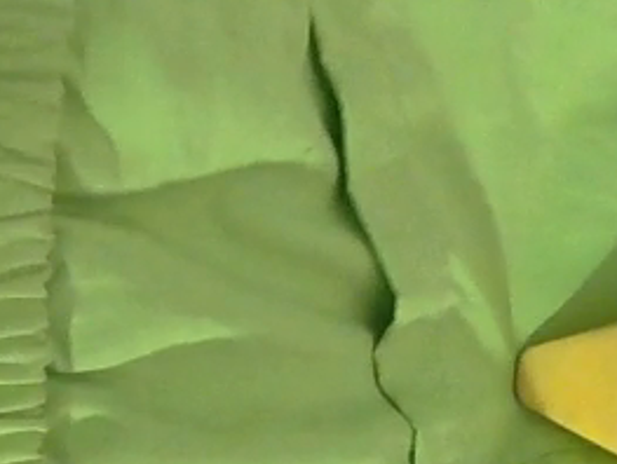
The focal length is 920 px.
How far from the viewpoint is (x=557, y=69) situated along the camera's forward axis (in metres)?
0.24

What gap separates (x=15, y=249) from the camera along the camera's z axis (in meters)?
0.13

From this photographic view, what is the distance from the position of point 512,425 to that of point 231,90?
115 millimetres

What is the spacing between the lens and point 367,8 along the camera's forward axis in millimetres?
205

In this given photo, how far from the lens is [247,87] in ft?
0.58

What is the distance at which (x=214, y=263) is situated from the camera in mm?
176

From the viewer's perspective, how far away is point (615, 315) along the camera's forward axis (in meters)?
0.25

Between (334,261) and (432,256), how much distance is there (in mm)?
31

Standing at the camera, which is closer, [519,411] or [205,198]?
[205,198]

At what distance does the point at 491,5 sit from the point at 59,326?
0.448 ft

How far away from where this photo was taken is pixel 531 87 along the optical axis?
240 mm

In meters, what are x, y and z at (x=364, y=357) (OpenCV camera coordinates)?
(0.012, 0.028, 0.201)

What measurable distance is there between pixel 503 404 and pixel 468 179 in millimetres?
57

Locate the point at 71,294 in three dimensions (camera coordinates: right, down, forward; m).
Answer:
(-0.038, 0.010, 0.150)

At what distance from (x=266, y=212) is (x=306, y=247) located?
0.01 meters

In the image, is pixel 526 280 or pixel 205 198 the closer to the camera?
pixel 205 198

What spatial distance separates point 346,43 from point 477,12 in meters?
0.04

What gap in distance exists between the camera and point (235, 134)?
0.568 ft

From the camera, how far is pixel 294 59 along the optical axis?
18.9 centimetres

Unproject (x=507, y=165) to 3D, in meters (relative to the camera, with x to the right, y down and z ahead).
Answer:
(0.051, -0.017, 0.237)
